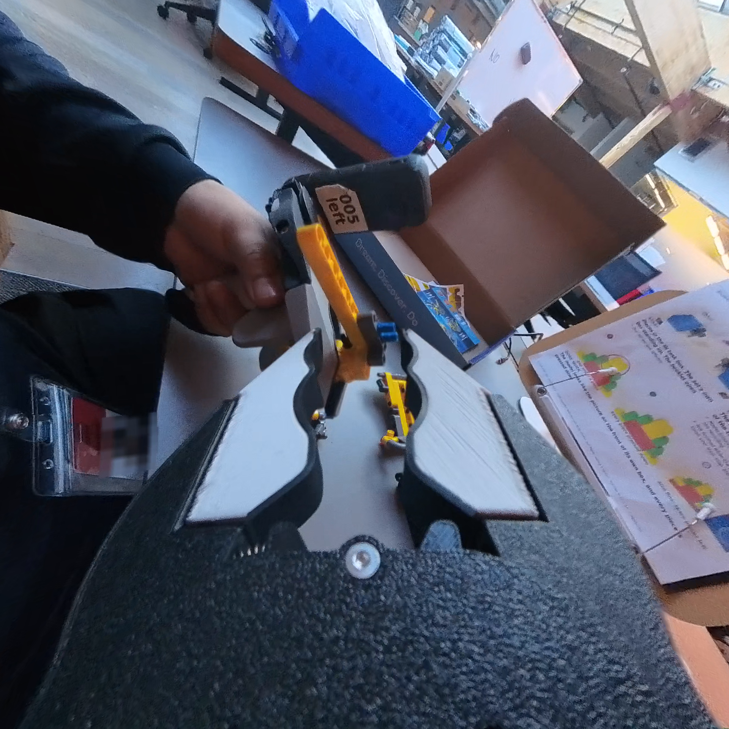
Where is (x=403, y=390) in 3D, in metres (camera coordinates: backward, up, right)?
(-0.343, -0.029, 0.044)

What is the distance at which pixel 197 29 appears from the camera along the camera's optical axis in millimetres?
2345

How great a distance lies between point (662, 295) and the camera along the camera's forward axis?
0.41 m

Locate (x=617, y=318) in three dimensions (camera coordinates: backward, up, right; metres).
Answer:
(-0.419, 0.063, 0.346)

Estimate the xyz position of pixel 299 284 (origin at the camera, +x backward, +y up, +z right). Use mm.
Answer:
(-160, 42, -34)

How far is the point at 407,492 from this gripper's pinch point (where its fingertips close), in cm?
9.0

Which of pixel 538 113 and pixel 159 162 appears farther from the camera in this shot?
pixel 538 113

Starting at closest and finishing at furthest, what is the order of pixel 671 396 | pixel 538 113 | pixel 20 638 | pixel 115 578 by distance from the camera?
pixel 115 578 < pixel 20 638 < pixel 671 396 < pixel 538 113

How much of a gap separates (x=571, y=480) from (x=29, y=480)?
249 mm

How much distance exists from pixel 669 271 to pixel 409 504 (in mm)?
6441

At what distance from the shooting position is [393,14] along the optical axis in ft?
8.13

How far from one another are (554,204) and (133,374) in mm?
672

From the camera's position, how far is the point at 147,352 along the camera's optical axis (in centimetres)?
27.0

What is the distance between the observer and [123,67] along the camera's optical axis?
5.101 ft

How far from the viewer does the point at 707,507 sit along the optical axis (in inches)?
12.70

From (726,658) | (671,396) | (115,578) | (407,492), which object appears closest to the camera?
(115,578)

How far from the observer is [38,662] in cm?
16.5

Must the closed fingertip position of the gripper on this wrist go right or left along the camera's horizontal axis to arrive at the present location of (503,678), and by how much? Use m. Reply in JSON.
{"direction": "right", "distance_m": 0.018}

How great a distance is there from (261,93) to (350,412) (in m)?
2.85

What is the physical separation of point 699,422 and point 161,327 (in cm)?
58.4

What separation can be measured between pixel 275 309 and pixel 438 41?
443.5 centimetres

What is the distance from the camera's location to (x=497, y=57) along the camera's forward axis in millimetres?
2141

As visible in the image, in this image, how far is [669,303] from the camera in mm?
396

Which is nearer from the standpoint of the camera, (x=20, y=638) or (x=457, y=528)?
(x=457, y=528)

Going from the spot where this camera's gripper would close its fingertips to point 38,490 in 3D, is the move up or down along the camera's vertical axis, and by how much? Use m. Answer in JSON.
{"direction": "down", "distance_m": 0.083}

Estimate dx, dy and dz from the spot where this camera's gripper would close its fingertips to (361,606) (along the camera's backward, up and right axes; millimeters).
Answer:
(107, -51, 0)

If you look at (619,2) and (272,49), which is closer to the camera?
(272,49)
